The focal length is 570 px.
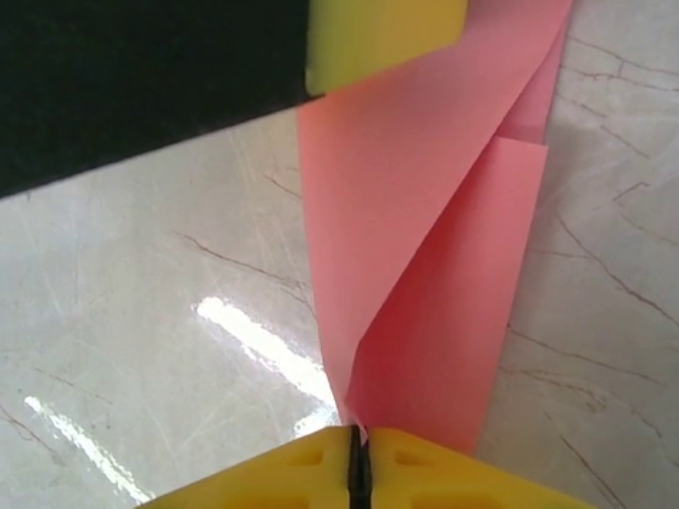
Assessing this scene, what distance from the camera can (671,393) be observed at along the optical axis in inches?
3.16

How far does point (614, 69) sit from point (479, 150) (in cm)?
2.2

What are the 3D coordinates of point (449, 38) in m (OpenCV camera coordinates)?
(0.016, -0.031, 0.079)

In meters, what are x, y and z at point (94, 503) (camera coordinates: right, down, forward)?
(-0.055, 0.056, 0.127)

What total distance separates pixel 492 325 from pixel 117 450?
0.282 feet

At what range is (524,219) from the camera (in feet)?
0.281

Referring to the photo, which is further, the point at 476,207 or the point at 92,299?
the point at 92,299

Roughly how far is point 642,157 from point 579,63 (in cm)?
1.7

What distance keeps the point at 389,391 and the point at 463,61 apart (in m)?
0.056

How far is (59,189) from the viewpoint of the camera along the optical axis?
0.410ft

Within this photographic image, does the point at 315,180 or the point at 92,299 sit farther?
the point at 92,299

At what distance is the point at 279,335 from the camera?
10.5cm

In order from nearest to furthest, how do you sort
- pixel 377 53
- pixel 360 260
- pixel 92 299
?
pixel 377 53
pixel 360 260
pixel 92 299

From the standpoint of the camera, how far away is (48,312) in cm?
12.9

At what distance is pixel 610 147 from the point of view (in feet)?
0.266

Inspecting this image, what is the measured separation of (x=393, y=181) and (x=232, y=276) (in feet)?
0.120

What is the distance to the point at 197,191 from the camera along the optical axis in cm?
11.0

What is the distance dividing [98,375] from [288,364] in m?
0.047

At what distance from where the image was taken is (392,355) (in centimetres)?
9.7

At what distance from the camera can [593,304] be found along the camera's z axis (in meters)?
0.083

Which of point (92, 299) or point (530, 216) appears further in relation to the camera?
point (92, 299)

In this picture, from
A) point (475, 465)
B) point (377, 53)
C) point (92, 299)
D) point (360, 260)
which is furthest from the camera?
point (92, 299)

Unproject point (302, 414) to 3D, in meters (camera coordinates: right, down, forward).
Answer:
(-0.007, 0.029, 0.105)
